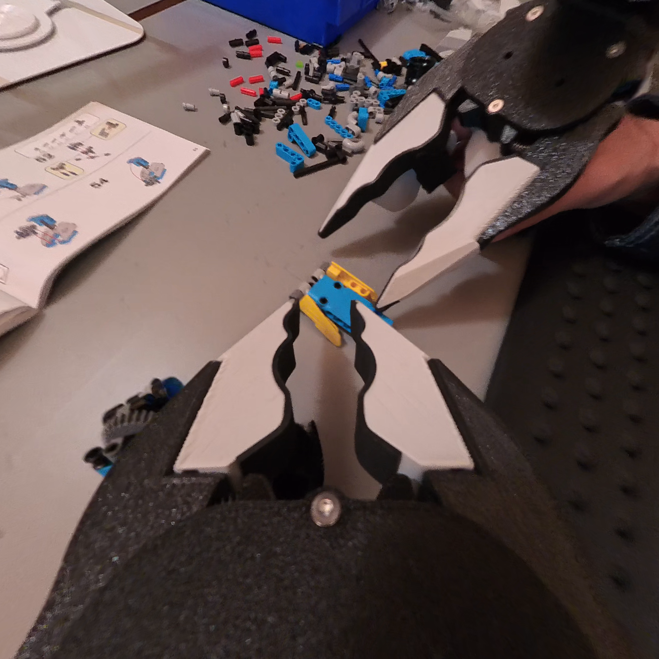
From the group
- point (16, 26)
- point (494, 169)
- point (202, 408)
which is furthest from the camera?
point (16, 26)

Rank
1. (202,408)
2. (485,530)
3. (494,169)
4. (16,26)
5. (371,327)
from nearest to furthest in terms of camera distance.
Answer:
(485,530)
(202,408)
(371,327)
(494,169)
(16,26)

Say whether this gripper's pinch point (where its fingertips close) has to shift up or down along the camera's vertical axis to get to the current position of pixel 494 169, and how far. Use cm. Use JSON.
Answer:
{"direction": "up", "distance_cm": 6.6}

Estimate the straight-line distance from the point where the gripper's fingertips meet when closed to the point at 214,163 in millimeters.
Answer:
191

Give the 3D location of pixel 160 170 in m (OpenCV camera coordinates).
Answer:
(-0.142, -0.134, 0.232)

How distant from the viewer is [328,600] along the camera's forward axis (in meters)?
0.041

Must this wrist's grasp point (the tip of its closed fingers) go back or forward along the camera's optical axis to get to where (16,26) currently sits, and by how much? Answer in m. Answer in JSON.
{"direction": "forward", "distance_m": 0.126}

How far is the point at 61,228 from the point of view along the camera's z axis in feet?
0.622

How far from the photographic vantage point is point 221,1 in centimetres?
34.8

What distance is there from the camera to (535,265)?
0.716 feet

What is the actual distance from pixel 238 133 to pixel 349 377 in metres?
0.250

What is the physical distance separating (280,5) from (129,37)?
17.3cm

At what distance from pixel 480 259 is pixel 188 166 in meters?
0.257

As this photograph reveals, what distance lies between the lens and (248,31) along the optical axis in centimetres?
33.9

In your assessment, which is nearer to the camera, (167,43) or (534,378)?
(534,378)

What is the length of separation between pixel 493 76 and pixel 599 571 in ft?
0.805

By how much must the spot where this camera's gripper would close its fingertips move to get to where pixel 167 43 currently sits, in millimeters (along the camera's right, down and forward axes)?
(-183, -310, 161)

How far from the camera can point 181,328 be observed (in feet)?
0.596

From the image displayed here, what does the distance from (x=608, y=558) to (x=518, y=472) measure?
14.0cm

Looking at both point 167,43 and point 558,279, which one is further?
point 167,43

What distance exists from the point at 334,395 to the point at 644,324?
21.8cm

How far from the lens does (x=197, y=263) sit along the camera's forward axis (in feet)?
0.665

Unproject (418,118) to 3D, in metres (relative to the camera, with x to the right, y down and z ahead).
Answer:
(0.052, -0.123, 0.161)

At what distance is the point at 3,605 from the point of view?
4.85 inches

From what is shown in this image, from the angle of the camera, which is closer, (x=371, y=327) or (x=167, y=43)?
(x=371, y=327)

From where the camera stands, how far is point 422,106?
0.161 meters

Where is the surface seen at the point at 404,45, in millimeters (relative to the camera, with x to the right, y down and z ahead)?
(98, -370, 360)
